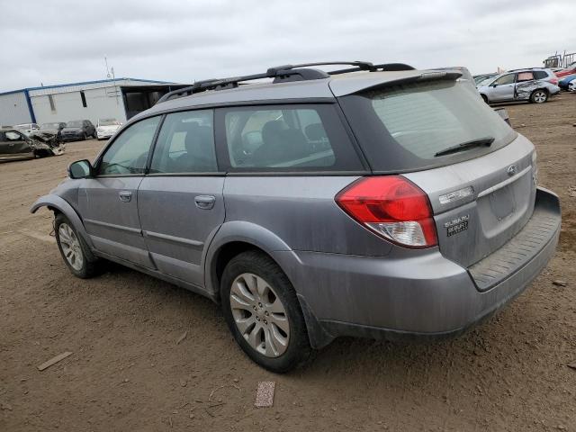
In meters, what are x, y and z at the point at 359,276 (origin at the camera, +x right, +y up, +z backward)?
(0.34, -0.29, -2.18)

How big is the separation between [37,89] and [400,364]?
51.1m

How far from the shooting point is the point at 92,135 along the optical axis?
3341cm

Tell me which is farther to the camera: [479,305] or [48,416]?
[48,416]

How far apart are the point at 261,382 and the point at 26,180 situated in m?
12.8

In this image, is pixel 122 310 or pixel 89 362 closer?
pixel 89 362

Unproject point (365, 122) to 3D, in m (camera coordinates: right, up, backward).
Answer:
(0.38, 0.46, -2.28)

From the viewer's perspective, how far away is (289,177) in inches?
97.7

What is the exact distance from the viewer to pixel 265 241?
8.18 ft

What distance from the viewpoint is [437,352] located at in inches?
113

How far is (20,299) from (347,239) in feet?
11.9

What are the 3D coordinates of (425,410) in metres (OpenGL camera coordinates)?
(0.71, -1.01, -2.39)

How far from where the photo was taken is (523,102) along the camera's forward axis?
22422 millimetres

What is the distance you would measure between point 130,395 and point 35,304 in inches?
79.5

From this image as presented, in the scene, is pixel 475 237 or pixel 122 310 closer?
pixel 475 237

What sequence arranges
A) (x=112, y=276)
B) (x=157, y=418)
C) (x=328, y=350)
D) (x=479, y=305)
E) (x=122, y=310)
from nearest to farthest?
(x=479, y=305), (x=157, y=418), (x=328, y=350), (x=122, y=310), (x=112, y=276)

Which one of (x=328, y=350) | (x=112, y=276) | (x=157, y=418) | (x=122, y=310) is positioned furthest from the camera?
(x=112, y=276)

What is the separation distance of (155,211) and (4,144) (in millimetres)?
19089

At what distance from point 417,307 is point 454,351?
998mm

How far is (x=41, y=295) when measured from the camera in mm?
4406

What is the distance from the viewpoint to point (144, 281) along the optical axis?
450cm

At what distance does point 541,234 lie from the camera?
274 centimetres

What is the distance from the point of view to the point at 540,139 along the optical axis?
419 inches
